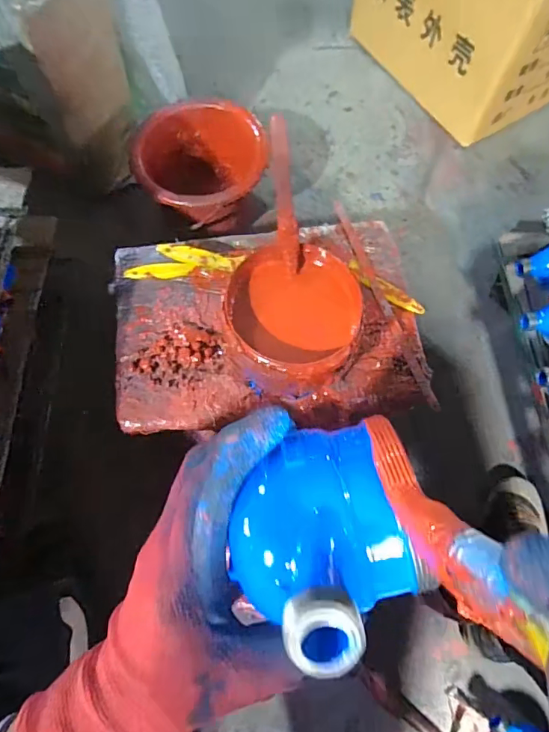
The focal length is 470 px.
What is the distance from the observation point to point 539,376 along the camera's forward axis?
60.8 centimetres

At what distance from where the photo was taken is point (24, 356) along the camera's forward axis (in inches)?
28.33

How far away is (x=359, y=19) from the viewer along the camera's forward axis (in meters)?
1.001

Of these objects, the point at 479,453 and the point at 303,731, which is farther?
the point at 479,453

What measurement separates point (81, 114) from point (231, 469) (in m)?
0.791

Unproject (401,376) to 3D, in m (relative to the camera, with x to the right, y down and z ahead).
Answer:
(0.159, 0.014, 0.591)

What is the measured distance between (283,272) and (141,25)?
50.8 cm

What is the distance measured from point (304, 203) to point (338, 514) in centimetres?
80.6

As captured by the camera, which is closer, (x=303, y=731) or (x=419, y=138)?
(x=303, y=731)

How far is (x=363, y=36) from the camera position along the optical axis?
1014 mm

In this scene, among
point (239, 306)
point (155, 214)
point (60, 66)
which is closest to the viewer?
point (239, 306)

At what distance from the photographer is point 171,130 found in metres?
0.784

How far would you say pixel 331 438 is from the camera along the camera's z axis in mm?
209

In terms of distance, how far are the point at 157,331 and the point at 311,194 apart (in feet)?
1.524

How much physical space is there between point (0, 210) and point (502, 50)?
0.819 m

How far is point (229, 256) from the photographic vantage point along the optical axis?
62.3 centimetres

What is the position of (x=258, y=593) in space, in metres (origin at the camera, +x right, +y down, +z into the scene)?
(-0.006, 0.091, 0.189)

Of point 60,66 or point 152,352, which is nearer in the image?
point 152,352

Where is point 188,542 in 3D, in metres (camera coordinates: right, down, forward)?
(-0.034, 0.069, 0.185)

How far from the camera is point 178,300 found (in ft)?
2.072

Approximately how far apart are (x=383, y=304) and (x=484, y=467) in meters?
0.322

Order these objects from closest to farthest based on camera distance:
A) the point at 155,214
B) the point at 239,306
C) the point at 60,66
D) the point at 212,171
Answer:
the point at 239,306, the point at 60,66, the point at 212,171, the point at 155,214

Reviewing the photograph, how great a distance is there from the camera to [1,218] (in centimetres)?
66.5
